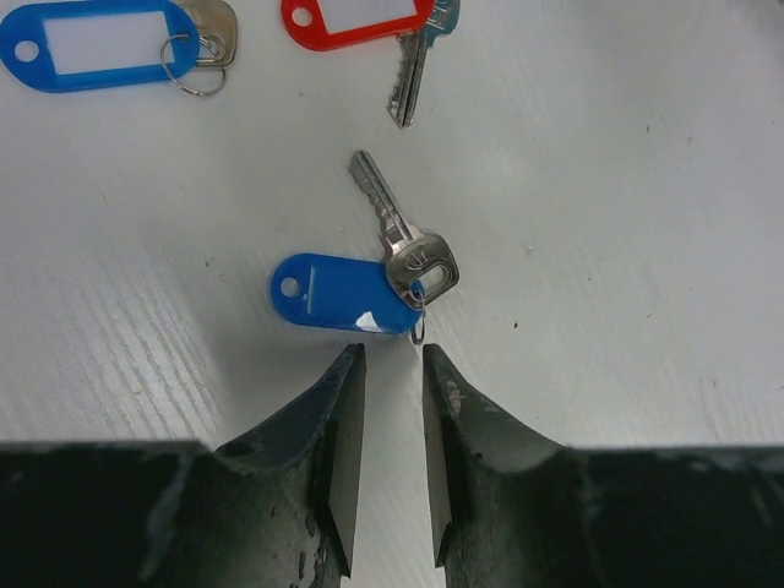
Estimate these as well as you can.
Measured at the fingertips, my distance to the red tag seen at x=322, y=25 is 4.0 inches.
The gap between the jaw tips and the blue tag seen at x=316, y=290 is about 1.2 inches.
Ignoring sideways offset, the key seen at x=418, y=254 is ahead of the fingertips along the approach axis by 1.1 inches.
